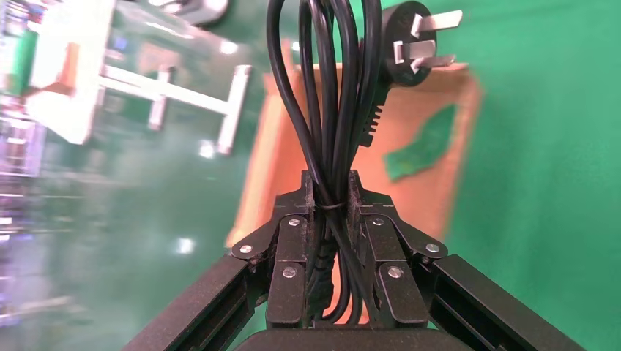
Prompt: How far away does the spot at <490, 33> sit from the point where this was shot in centimeters? Just the number.
Response: 26.0

Prompt: Tell me the distance between the spot at <490, 33> and the spot at <384, 129>. (Unit: centimeters) Just the number.
Response: 11.6

Prompt: Check if the spot at <373, 225> is closer to camera than the spot at <507, 111>.
Response: Yep.

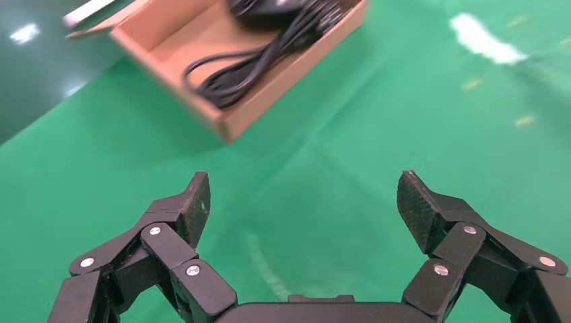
Prompt: How far away does the spot at <365, 272> sit from the point where this was shot in centimeters? Just the number.
Response: 27.5

Prompt: Tell me the distance between the spot at <556, 181> and the spot at <365, 272>. (Unit: centimeters) Just the number.
Response: 22.4

Prompt: Check if the spot at <54, 21> is closer to camera than the spot at <485, 180>.
Response: Nope.

